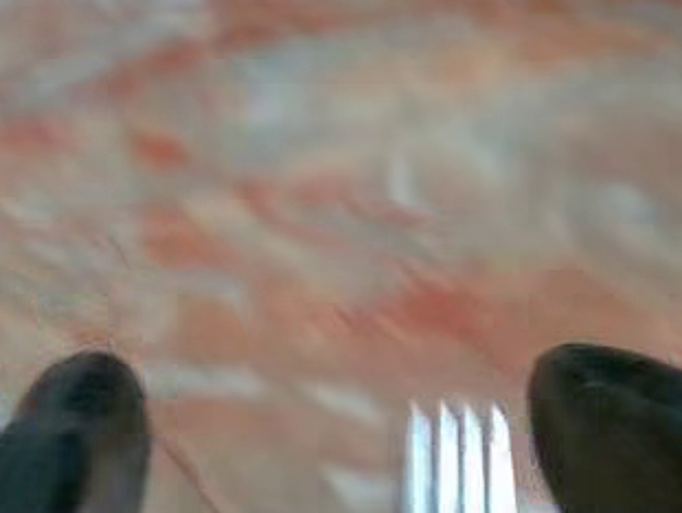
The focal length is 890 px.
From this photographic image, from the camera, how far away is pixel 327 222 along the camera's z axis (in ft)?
0.991

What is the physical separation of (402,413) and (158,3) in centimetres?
28.8

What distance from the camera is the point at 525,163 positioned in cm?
33.3

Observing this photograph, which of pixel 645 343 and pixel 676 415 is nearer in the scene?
pixel 676 415

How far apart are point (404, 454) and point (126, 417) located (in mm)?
144

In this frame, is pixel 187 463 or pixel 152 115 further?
pixel 152 115

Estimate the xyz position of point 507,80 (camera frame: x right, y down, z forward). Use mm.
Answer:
(68, -73, 384)

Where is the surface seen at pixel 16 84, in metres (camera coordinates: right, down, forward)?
(-0.141, -0.075, 0.375)

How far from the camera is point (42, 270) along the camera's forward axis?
0.911 feet

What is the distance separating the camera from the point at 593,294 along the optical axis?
0.909ft

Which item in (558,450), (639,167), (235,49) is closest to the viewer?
(558,450)

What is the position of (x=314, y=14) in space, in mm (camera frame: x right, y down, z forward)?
(-14, -116, 434)

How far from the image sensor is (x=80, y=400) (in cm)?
8.5

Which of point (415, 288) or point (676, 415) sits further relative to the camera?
point (415, 288)

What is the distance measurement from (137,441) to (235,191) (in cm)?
22.3

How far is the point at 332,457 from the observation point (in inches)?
8.80

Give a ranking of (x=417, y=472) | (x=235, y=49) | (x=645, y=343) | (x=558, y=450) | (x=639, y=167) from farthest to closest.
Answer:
(x=235, y=49) → (x=639, y=167) → (x=645, y=343) → (x=417, y=472) → (x=558, y=450)

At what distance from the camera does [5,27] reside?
0.421 meters

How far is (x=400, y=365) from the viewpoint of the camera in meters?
0.251

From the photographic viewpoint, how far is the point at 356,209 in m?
0.309

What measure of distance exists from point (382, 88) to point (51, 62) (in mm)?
149

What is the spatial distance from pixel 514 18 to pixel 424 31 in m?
0.044

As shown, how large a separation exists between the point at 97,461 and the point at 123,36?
0.369m
